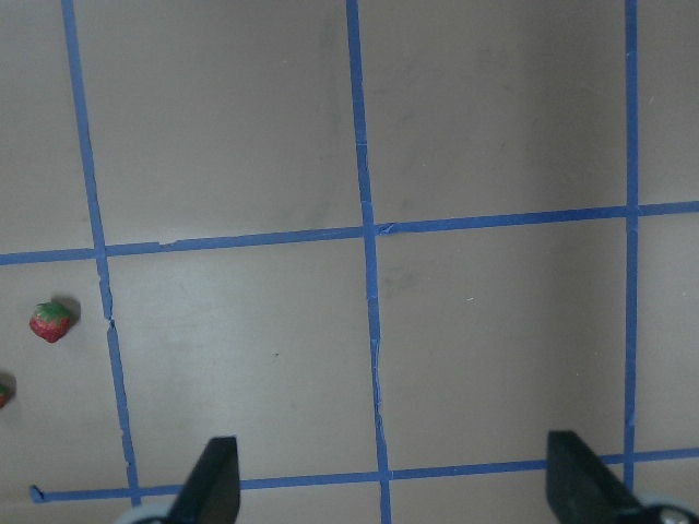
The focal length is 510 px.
**Question:** How far forward along the tool axis does the small red strawberry at x=49, y=321 sit relative to the gripper's fingertips in cm? Roughly is fine. Tell me briefly.
**Answer:** 28 cm.

**Question:** left/right distance from the fingertips to the small red strawberry at x=49, y=321
I need it in cm. Roughly is fine. Tell me briefly.
**Answer:** For the small red strawberry at x=49, y=321: 28 cm left.

